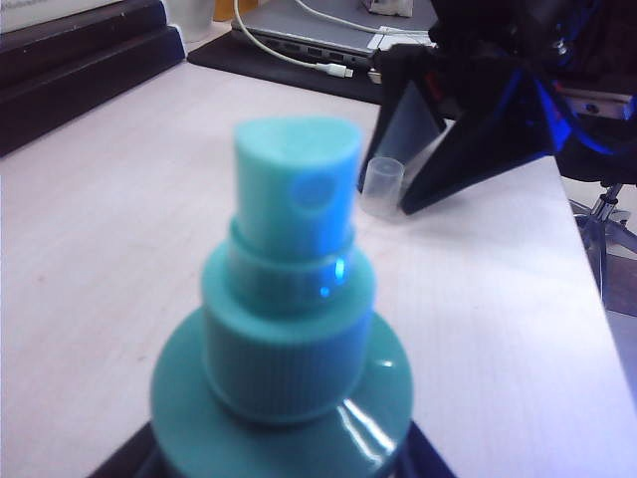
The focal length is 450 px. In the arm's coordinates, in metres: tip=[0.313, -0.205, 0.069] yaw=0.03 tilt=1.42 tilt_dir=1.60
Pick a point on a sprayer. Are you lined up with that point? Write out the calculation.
Sprayer: pixel (283, 398)
Where the gripper would land, going straight down: (282, 421)
Offset right in the picture ≈ 0.002 m
Offset up in the picture ≈ -0.013 m (measured in the arm's xy plane; from this camera angle, the point appears above the landing spot)
Picture right, in the arm's axes = (cos(yaw), sin(yaw)) = (cos(0.03), sin(0.03)) = (1.000, 0.030)
Picture up, in the arm's axes = (-sin(yaw), cos(yaw)) = (-0.030, 1.000)
Move = offset right * picture right + offset up * picture up = 0.002 * (1.000, 0.030) + (-0.013) * (-0.030, 1.000) = (0.002, -0.013) m
Goal = tip + move = (0.313, -0.205) + (0.002, -0.013) = (0.315, -0.218) m
Length of the move = sqrt(0.002^2 + (-0.013)^2) = 0.013 m
Lined up (within 0.02 m)? 0.013 < 0.02, so yes
